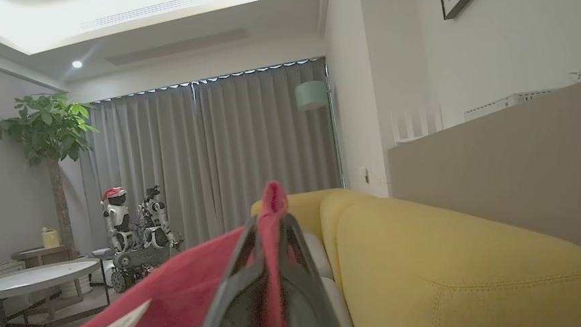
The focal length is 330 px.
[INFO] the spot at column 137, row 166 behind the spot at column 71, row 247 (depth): 0.85 m
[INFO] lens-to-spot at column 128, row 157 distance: 3.89 m
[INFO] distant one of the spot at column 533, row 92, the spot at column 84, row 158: the spot at column 84, row 158
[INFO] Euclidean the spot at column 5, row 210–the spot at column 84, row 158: 1.28 m
